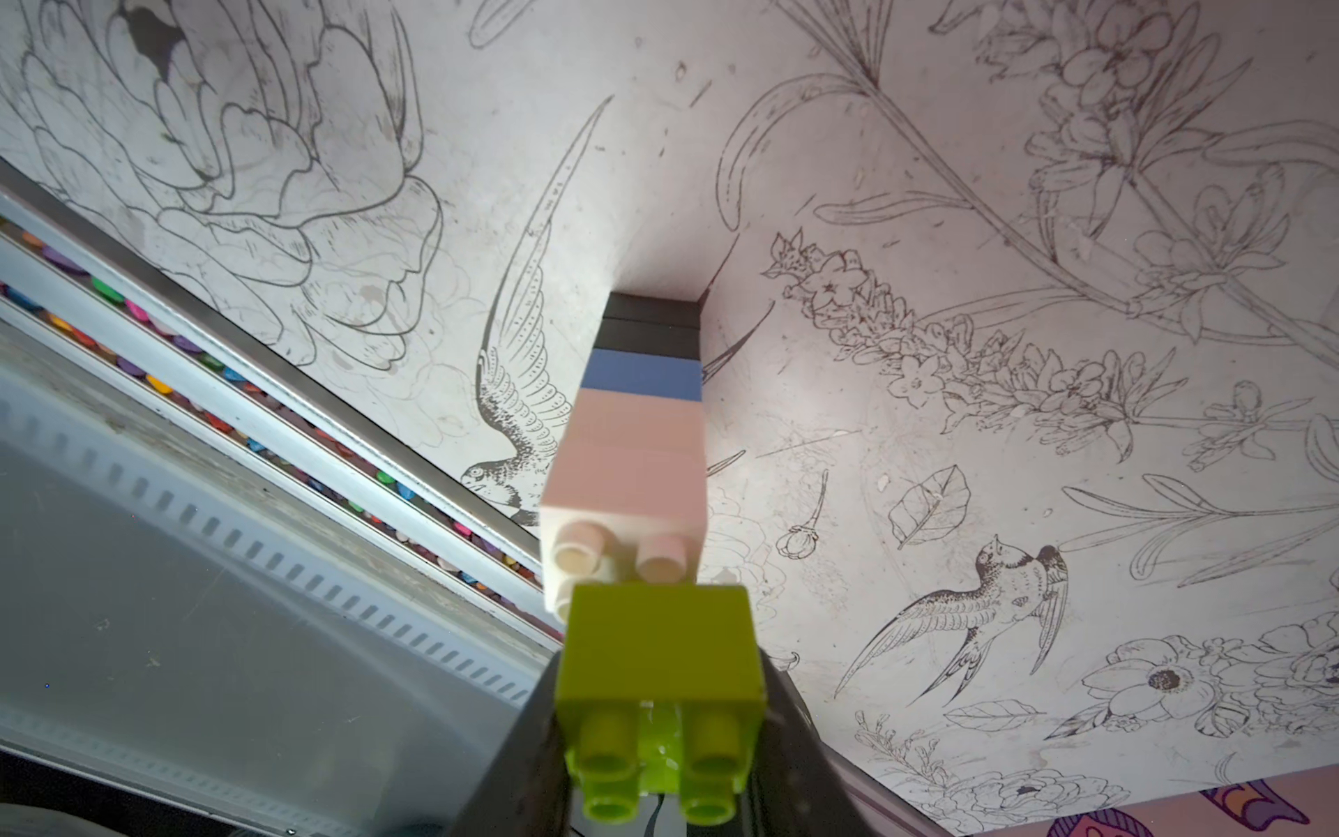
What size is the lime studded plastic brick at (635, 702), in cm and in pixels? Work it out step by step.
Real size ≈ 2.8 cm
Edge pixels: (555, 701), (765, 706)
Size in pixels = √((765 - 555)² + (706 - 701)²) = 210 px
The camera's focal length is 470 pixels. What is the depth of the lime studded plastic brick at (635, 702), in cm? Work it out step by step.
Depth = focal length · real size / size in pixels = 470 · 2.8 / 210 = 6.3 cm
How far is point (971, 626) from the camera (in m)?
0.254
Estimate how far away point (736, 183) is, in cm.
14.4
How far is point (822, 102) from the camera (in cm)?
13.1
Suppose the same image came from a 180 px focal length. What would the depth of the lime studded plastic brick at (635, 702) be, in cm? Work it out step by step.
Depth = focal length · real size / size in pixels = 180 · 2.8 / 210 = 2.4 cm
